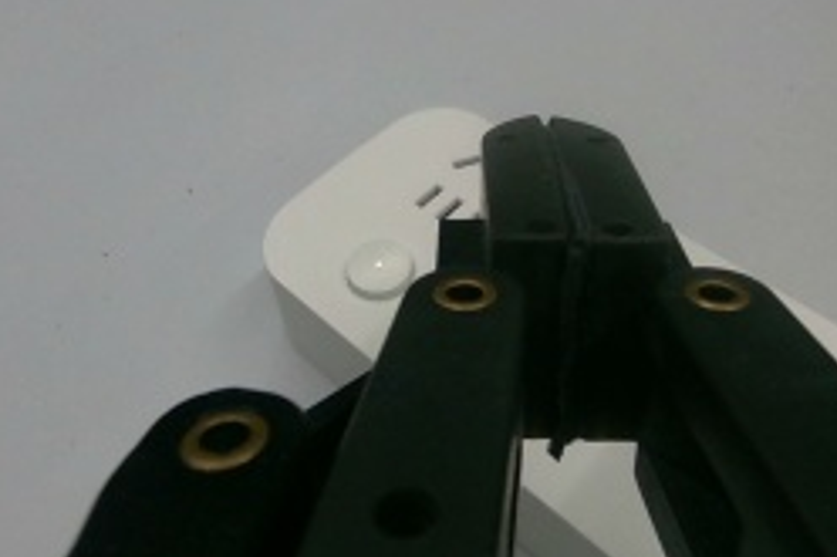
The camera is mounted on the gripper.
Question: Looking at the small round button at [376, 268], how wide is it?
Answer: Around 1.5 cm.

